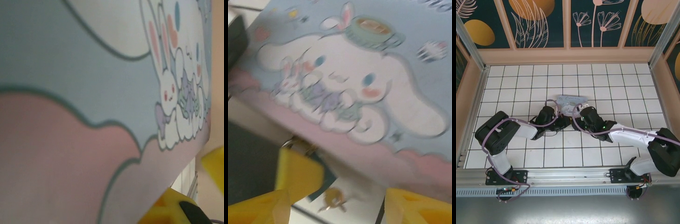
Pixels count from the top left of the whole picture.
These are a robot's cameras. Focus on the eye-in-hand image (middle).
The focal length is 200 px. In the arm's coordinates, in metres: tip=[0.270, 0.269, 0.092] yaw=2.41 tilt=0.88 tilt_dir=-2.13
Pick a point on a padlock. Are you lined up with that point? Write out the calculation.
Padlock: pixel (331, 197)
Spot straight below the gripper: (357, 204)
Offset right in the picture ≈ -0.022 m
Offset up in the picture ≈ 0.006 m
Picture right, in the arm's axes = (cos(yaw), sin(yaw)) = (cos(2.41), sin(2.41)) = (-0.744, 0.668)
Picture up, in the arm's axes = (-sin(yaw), cos(yaw)) = (-0.668, -0.744)
Move = offset right · picture right + offset up · picture up = -0.022 · (-0.744, 0.668) + 0.006 · (-0.668, -0.744) = (0.012, -0.019) m
Goal = tip + move = (0.270, 0.269) + (0.012, -0.019) = (0.282, 0.250) m
Distance to move = √(0.012² + (-0.019)²) = 0.022 m
Lined up (within 0.02 m)? 0.022 ≥ 0.02, so no
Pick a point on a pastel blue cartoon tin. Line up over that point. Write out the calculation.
Pastel blue cartoon tin: pixel (434, 57)
Spot straight below the gripper: (357, 204)
Offset right in the picture ≈ 0.059 m
Offset up in the picture ≈ 0.075 m
Picture right, in the arm's axes = (cos(yaw), sin(yaw)) = (cos(2.41), sin(2.41)) = (-0.744, 0.668)
Picture up, in the arm's axes = (-sin(yaw), cos(yaw)) = (-0.668, -0.744)
Move = offset right · picture right + offset up · picture up = 0.059 · (-0.744, 0.668) + 0.075 · (-0.668, -0.744) = (-0.094, -0.016) m
Goal = tip + move = (0.270, 0.269) + (-0.094, -0.016) = (0.176, 0.253) m
Distance to move = √((-0.094)² + (-0.016)²) = 0.095 m
Already lined up (within 0.02 m)? 0.095 ≥ 0.02, so no
